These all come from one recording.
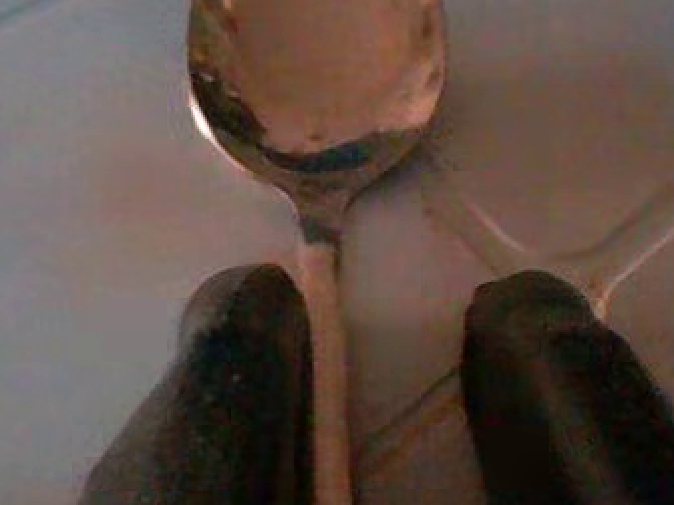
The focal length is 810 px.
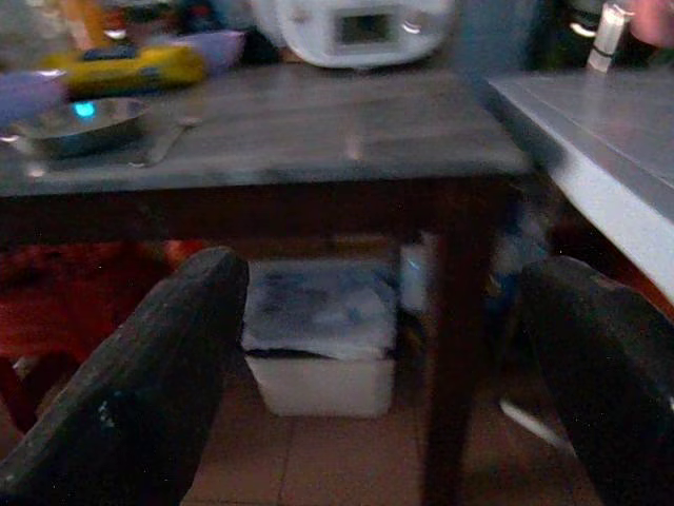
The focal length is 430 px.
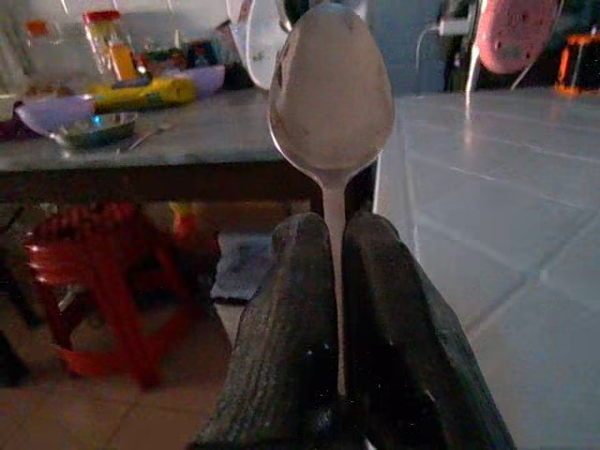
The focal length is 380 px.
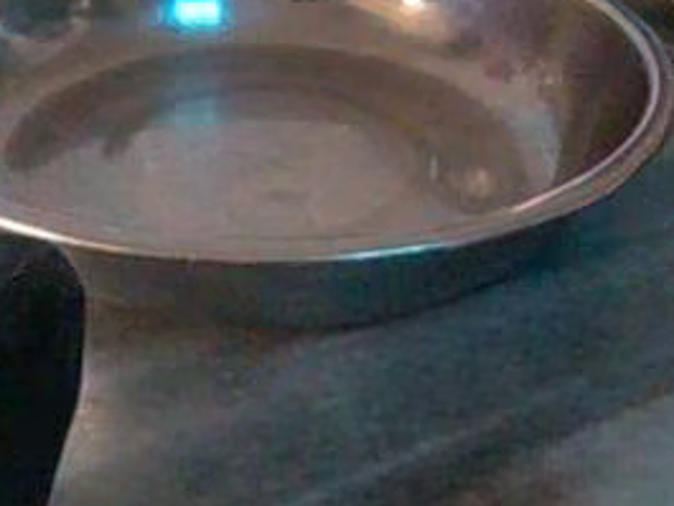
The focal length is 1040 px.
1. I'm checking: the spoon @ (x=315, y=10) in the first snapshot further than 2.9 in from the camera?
Yep
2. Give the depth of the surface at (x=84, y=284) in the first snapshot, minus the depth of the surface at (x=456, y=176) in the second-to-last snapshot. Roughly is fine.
-9 in
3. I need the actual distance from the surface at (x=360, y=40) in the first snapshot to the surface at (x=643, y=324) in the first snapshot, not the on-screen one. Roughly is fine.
About 2 in
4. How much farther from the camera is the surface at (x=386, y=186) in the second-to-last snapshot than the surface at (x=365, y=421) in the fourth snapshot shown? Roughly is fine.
7 in
